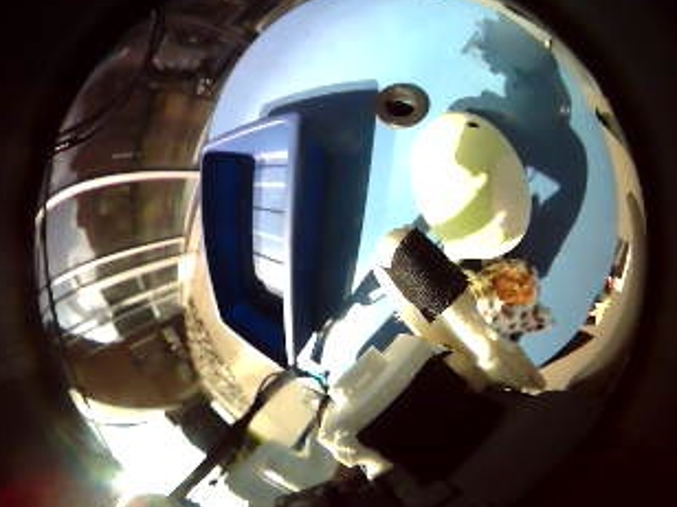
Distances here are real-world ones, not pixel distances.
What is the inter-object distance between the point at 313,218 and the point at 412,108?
204mm

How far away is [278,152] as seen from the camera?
0.26 meters

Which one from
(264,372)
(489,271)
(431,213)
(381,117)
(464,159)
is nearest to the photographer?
(464,159)

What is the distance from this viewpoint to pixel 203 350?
355.3 cm

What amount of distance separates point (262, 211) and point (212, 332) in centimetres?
410.3

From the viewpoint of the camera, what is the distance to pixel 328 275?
0.29 metres

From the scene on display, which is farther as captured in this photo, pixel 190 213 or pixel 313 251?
pixel 190 213

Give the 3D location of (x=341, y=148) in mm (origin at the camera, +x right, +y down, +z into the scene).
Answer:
(5, -153, 217)

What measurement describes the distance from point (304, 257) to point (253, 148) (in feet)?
0.69

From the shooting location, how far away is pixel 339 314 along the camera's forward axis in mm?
300

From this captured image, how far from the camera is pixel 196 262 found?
2298mm

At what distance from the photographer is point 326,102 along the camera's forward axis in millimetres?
203

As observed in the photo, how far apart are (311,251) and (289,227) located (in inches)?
2.99

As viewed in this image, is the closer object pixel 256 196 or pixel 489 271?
pixel 489 271

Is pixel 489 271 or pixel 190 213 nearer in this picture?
pixel 489 271

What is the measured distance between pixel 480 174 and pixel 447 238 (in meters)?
0.05

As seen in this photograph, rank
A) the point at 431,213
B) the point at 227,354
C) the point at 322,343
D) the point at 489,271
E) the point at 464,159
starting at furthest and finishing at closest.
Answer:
the point at 227,354
the point at 322,343
the point at 489,271
the point at 431,213
the point at 464,159

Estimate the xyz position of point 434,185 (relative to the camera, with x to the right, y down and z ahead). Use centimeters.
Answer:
(6.7, -4.8, 10.2)

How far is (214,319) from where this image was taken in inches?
99.93

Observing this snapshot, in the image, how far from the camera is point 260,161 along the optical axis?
0.28 metres

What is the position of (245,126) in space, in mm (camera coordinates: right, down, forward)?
(-118, -159, 158)

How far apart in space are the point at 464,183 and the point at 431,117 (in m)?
0.15

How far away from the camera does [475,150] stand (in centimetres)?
7.5
